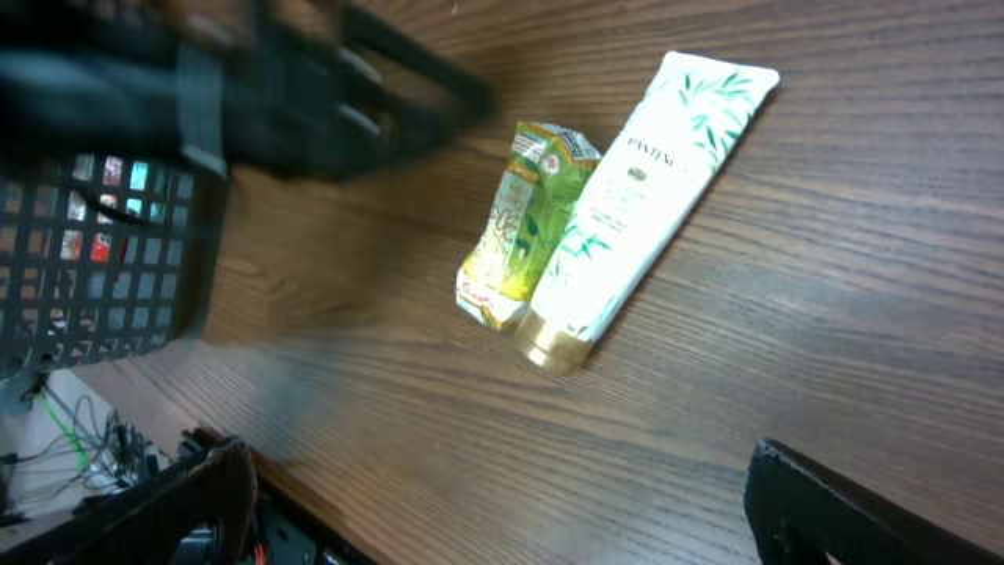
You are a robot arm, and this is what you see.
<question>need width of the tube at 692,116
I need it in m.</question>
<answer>The tube at 692,116: about 0.059 m.</answer>
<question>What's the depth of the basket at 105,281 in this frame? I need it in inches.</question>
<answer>Looks like 19.1 in.</answer>
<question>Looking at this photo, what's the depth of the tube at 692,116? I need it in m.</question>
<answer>Around 0.295 m.</answer>
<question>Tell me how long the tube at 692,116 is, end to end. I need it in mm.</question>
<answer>I'd put the tube at 692,116 at 213 mm.</answer>
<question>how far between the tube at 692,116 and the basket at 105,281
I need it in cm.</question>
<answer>approx 53.5 cm</answer>
